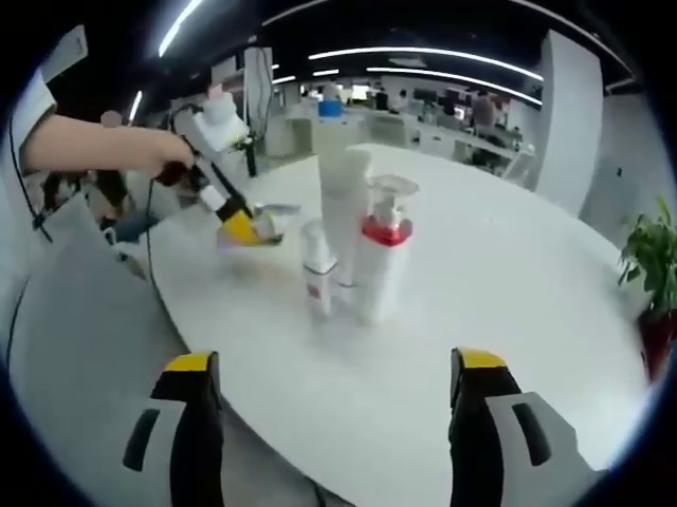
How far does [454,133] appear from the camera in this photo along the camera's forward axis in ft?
7.343

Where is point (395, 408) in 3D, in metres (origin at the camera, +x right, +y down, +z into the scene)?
(0.060, 0.151, 0.178)

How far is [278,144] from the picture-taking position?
10.891ft

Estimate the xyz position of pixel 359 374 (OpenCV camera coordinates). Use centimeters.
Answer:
(2.6, 12.5, 21.1)

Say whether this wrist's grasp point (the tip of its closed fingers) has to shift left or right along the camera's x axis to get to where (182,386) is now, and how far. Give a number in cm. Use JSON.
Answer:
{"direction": "left", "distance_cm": 7.5}

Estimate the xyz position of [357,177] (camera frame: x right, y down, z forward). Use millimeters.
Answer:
(20, -68, 188)

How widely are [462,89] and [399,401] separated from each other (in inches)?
196.62

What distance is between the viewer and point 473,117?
2944mm

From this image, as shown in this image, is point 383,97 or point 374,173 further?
point 383,97

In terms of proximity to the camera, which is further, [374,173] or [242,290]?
[374,173]

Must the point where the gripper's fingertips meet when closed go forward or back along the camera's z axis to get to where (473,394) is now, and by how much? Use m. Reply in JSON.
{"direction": "back", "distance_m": 0.068}

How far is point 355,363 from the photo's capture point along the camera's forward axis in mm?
221

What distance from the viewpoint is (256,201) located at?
54.1 centimetres

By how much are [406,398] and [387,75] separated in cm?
512.3

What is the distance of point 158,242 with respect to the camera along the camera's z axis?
1.353ft

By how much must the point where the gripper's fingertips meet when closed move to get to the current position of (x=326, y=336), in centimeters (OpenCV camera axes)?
(-2.1, 3.9, 12.2)

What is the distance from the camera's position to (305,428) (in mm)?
165

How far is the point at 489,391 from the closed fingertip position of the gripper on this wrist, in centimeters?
8.5

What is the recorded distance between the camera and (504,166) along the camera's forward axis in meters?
2.278

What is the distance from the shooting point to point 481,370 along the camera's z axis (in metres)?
0.071

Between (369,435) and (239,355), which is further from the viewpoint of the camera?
(239,355)

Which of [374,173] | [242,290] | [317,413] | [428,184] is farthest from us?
[374,173]

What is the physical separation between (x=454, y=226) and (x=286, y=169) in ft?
1.919

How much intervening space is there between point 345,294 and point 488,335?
0.207 meters

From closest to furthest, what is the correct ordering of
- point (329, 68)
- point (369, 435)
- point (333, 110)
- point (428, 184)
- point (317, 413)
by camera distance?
point (369, 435) < point (317, 413) < point (428, 184) < point (333, 110) < point (329, 68)

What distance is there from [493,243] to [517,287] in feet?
0.433

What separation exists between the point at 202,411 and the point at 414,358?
0.223m
